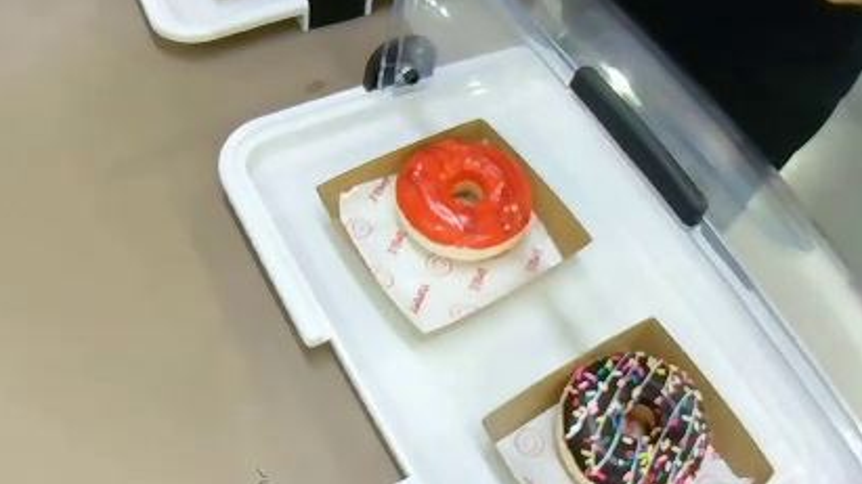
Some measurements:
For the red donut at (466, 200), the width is 9.0 cm.
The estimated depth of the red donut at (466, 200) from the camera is 50.8 cm.
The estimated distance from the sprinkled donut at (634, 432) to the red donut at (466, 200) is 19.1 cm.
